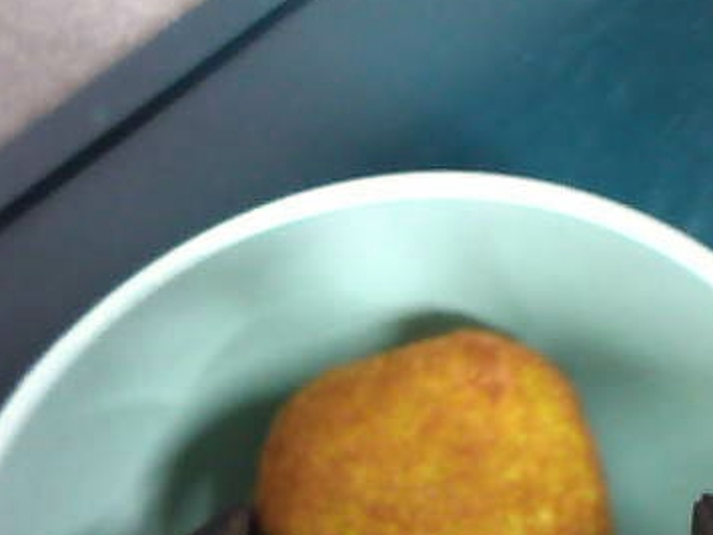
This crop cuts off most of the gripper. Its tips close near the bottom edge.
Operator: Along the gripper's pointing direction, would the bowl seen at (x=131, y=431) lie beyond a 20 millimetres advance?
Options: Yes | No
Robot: No
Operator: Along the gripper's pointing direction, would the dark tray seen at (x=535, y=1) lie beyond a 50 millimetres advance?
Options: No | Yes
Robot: Yes
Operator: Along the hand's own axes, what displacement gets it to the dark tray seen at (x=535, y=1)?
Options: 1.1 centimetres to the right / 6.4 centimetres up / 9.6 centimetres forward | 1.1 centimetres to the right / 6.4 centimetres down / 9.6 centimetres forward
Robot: 1.1 centimetres to the right / 6.4 centimetres up / 9.6 centimetres forward
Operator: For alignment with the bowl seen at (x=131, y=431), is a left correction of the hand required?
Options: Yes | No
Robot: Yes
